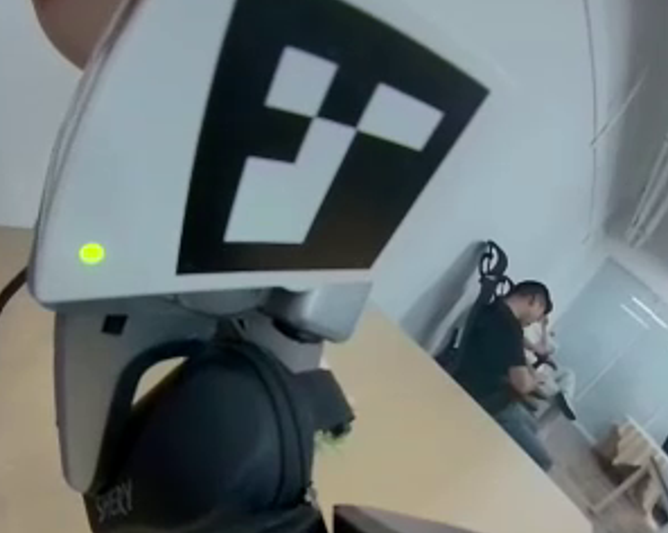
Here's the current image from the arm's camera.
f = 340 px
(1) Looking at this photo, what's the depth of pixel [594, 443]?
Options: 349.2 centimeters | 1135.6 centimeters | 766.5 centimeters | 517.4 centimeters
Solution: 349.2 centimeters
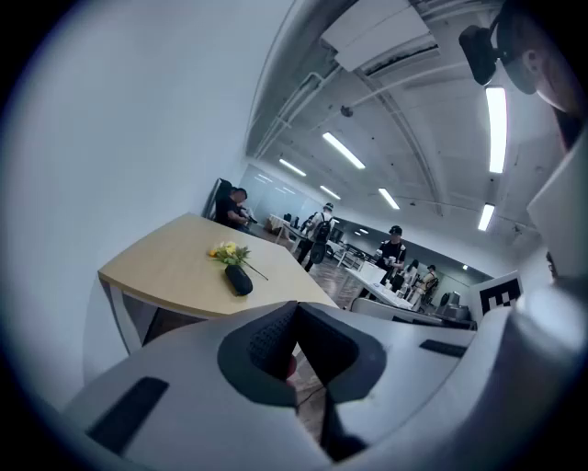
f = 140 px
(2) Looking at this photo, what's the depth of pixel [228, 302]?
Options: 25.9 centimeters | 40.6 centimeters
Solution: 40.6 centimeters
